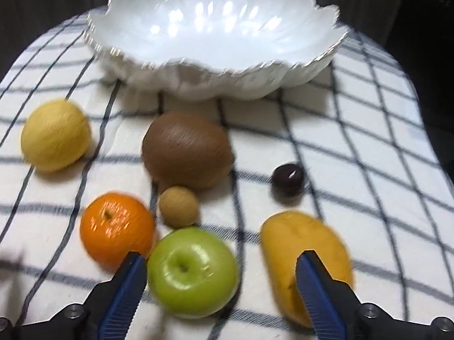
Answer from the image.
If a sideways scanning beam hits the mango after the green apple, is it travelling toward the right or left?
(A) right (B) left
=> A
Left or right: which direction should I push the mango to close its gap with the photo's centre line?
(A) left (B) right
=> A
